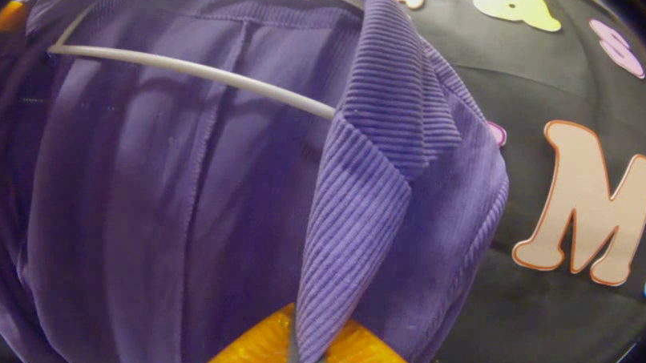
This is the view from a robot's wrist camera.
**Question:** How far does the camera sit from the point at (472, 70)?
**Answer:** About 43.0 cm

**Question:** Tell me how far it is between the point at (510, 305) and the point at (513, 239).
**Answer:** About 14.5 cm

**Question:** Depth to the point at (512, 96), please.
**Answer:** About 37.5 cm

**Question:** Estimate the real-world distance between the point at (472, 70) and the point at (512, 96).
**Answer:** About 10.9 cm

